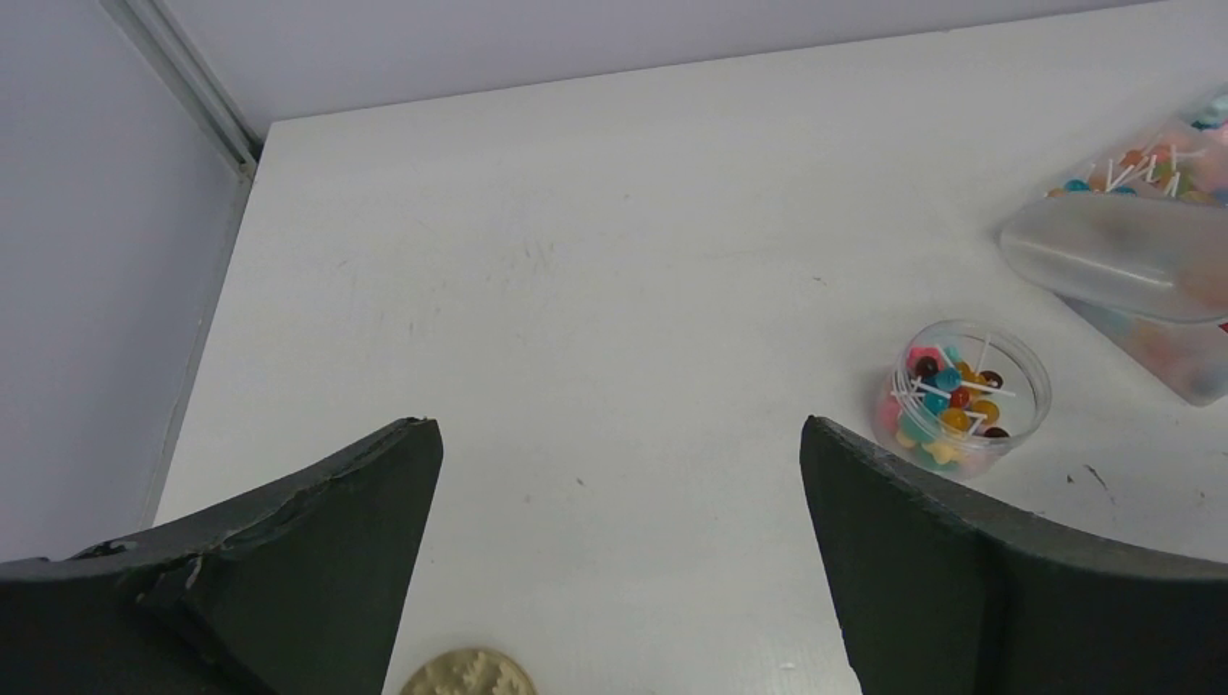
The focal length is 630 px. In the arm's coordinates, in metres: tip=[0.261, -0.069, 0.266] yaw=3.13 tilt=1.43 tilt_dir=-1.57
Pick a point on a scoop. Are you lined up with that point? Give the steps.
Scoop: pixel (1123, 252)
Going straight down, the gripper lands at: (650, 617)
Error right in the picture ~ 0.319 m
Error up in the picture ~ 0.214 m
Picture right, in the arm's axes = (cos(yaw), sin(yaw)) = (cos(3.13), sin(3.13)) = (-1.000, 0.012)
Picture up, in the arm's axes = (-sin(yaw), cos(yaw)) = (-0.012, -1.000)
Move = error right * picture right + error up * picture up = 0.319 * (-1.000, 0.012) + 0.214 * (-0.012, -1.000) = (-0.322, -0.210) m
Target = tip + move = (0.261, -0.069) + (-0.322, -0.210) = (-0.061, -0.279) m
Distance to move = sqrt((-0.322)**2 + (-0.210)**2) = 0.384 m
Lined up (within 0.02 m)? 0.384 >= 0.02, so no
